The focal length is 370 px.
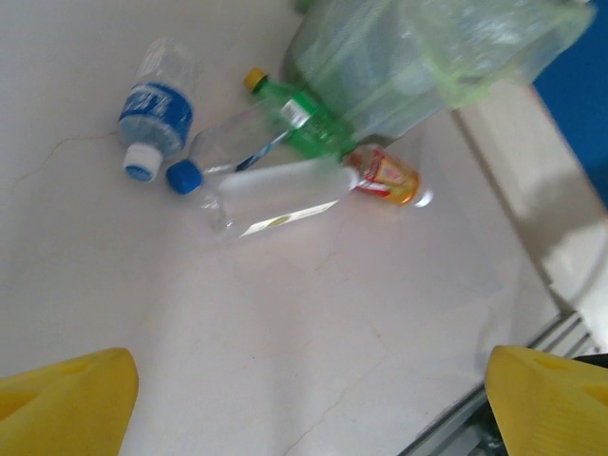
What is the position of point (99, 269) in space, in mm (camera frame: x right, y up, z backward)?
(-177, -36, -320)

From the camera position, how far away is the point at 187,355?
1.081 ft

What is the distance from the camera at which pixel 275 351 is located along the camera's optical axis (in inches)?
14.68

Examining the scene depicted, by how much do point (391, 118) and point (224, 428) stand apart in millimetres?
396

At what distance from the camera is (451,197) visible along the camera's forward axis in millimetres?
646

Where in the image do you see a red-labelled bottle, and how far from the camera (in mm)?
[385,179], 488 mm

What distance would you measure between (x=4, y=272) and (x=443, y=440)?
474 millimetres

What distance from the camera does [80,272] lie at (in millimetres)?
312

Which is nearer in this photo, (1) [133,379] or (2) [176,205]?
(1) [133,379]

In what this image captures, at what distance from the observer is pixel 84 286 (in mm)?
309

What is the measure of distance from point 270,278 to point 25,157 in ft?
0.825

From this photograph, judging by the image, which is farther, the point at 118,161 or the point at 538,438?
the point at 118,161

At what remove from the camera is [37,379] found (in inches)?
2.94

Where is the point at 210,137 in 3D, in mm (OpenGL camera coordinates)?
(-95, 91, -378)

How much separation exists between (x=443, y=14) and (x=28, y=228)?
0.404 m

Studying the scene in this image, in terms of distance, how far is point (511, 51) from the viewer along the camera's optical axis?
352 millimetres

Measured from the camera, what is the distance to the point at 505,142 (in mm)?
771

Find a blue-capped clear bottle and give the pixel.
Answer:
(237,152)

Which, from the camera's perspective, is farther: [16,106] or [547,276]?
[547,276]
